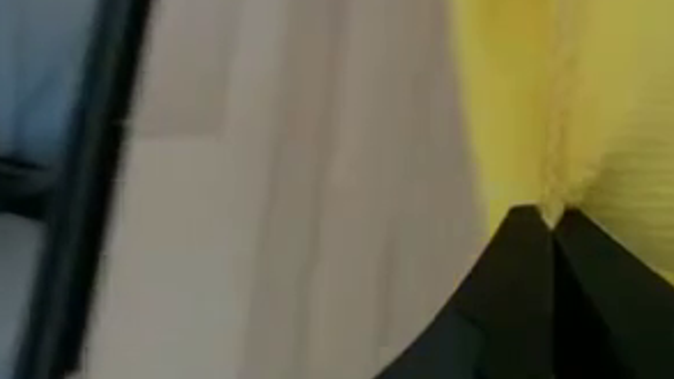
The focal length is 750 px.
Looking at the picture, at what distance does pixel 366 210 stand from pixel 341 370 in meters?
0.050

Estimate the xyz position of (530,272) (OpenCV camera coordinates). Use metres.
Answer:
(0.021, 0.009, 0.078)

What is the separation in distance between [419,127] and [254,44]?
0.079 meters

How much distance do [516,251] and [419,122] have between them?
0.522 ft

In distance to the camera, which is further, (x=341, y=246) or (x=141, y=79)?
(x=141, y=79)

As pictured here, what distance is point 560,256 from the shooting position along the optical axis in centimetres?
8.6

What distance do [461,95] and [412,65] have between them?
22 millimetres

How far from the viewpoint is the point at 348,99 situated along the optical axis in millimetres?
257

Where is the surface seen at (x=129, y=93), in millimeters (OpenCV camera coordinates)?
(-79, -39, 314)

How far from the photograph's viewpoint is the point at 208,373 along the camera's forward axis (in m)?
0.268

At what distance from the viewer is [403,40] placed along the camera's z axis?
250 mm

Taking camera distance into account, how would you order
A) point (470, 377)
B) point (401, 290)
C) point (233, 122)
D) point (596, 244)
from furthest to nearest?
point (233, 122) > point (401, 290) > point (596, 244) > point (470, 377)

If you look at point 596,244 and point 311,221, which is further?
point 311,221

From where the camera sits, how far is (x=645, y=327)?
0.066 meters

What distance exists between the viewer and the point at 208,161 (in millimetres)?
286

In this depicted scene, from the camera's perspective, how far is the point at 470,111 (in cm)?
21.7

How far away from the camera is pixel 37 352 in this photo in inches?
12.02

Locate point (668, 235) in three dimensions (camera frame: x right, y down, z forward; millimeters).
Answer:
(81, 12, 174)

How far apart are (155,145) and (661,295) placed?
0.253 meters

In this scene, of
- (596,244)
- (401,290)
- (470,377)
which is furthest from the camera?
(401,290)

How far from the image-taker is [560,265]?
0.283 feet

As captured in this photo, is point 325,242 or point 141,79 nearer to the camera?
point 325,242
